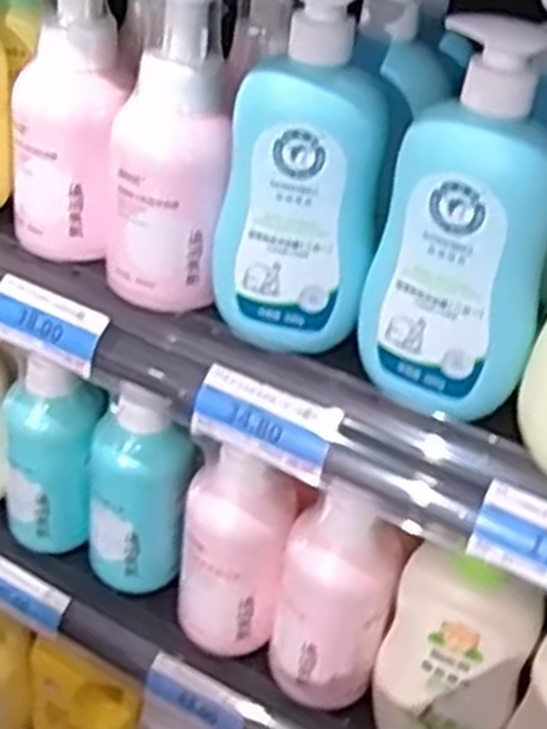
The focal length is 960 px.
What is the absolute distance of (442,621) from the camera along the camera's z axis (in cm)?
61.5

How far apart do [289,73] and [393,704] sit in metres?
0.431

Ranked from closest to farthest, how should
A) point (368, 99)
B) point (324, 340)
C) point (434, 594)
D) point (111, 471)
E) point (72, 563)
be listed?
point (368, 99) < point (324, 340) < point (434, 594) < point (111, 471) < point (72, 563)

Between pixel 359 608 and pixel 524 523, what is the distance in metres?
0.204

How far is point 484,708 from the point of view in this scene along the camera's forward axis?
0.650 m

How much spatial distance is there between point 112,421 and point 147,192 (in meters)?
0.224

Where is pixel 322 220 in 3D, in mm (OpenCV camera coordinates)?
(25, -75, 497)

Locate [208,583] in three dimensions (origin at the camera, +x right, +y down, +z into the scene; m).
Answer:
(-0.046, 0.152, 0.696)

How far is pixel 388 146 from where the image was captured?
48.3 cm

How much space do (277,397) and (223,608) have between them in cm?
23.4

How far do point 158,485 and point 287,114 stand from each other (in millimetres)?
341

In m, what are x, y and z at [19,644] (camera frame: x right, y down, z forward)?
(-0.248, 0.269, 0.962)

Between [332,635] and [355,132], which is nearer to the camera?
[355,132]

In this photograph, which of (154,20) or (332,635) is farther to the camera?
(332,635)

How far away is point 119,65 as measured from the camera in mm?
556

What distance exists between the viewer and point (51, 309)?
57.4 cm

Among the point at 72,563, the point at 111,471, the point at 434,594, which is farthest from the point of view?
the point at 72,563

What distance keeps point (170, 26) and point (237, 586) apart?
0.389 metres

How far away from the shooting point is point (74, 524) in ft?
2.548

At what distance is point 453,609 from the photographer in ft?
2.014

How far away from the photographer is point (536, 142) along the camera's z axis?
434 millimetres

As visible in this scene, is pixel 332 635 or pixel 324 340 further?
pixel 332 635

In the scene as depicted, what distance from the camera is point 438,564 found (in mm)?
626
